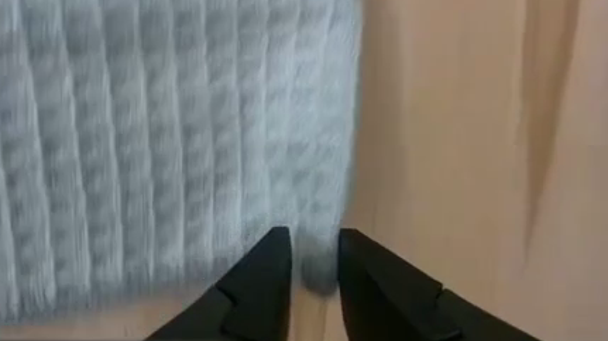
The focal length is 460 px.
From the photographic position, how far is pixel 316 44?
0.118 m

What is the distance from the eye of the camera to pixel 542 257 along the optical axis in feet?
0.607

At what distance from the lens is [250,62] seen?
112 millimetres

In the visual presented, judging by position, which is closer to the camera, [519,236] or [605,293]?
[519,236]

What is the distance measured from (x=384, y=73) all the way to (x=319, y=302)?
0.070 metres

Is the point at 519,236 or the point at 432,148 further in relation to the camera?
the point at 519,236

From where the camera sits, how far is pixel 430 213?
0.154 metres

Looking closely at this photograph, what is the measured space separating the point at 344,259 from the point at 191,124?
0.156 feet

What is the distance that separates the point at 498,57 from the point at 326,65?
0.071m

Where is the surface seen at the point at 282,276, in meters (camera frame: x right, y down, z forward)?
(-0.004, 0.019, 0.079)

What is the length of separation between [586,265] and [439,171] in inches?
3.85

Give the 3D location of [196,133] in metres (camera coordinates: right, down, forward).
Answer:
(-0.026, -0.009, 0.108)

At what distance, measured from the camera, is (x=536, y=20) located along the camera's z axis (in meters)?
0.163

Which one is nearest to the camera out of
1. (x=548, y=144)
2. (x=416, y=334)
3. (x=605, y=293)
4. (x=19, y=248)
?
(x=416, y=334)

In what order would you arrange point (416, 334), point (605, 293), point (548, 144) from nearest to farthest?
1. point (416, 334)
2. point (548, 144)
3. point (605, 293)

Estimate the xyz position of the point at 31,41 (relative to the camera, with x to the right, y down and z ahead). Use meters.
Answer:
(-0.056, -0.027, 0.091)

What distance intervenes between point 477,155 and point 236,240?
0.298ft

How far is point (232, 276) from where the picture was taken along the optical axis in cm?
7.8

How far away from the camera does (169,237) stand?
0.357ft

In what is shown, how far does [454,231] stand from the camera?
160 millimetres

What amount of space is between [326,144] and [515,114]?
0.269ft

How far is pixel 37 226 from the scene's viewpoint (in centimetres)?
9.6

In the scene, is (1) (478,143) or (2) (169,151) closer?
(2) (169,151)
